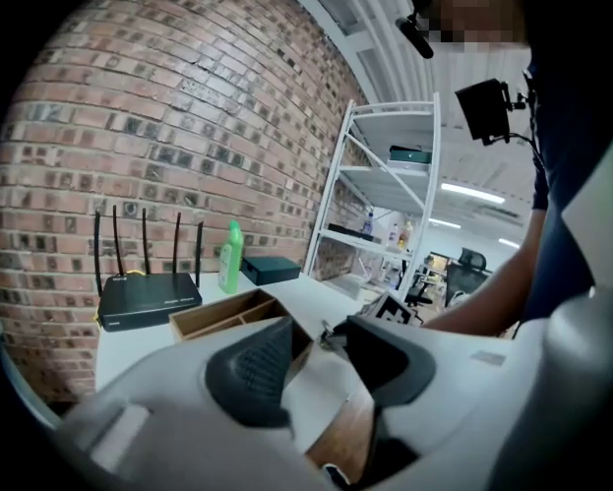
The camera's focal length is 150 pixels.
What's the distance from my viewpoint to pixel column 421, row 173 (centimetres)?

56.3

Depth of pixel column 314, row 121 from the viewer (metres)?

0.678

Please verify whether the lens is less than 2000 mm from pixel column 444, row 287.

No

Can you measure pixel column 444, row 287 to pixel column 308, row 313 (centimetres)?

480.5

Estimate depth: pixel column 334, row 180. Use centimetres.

86.2

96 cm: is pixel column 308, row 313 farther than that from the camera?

No

